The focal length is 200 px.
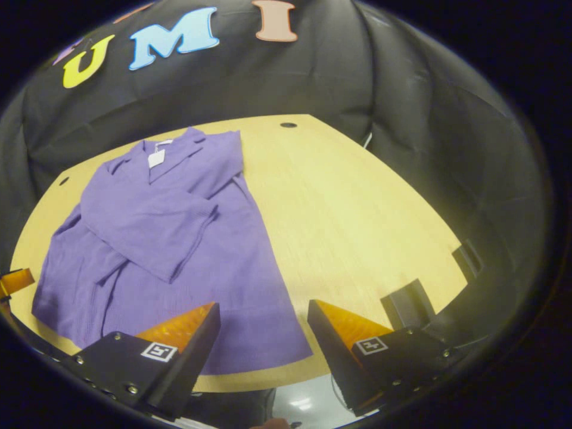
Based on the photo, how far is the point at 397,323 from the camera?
5.93 inches

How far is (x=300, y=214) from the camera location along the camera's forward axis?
0.266 metres

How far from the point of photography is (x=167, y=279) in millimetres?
165

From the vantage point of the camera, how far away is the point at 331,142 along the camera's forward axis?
472 millimetres

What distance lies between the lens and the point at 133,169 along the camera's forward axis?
32.7cm

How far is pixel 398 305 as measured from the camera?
0.164 metres

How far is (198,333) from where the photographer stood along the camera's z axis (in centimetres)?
8.3

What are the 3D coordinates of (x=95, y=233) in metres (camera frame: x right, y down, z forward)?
(-0.270, 0.030, 0.170)

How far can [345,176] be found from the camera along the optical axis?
0.347m

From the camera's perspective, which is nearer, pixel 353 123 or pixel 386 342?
pixel 386 342

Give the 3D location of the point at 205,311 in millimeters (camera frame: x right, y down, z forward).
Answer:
(-57, 81, 115)

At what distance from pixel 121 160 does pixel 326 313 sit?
579 millimetres

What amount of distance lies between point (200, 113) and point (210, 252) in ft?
1.994

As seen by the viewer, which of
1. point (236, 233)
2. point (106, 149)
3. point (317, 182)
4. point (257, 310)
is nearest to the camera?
point (257, 310)

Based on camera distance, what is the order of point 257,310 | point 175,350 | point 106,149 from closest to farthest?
point 175,350 → point 257,310 → point 106,149

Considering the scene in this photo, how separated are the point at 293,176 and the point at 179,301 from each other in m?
0.282

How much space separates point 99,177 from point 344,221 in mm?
547

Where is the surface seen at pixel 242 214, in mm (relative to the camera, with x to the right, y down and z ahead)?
(-58, -1, 252)

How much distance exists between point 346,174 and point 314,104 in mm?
488

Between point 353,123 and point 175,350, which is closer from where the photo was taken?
point 175,350

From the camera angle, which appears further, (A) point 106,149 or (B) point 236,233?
(A) point 106,149

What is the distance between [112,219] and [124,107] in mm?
585

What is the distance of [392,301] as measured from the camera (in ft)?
0.560
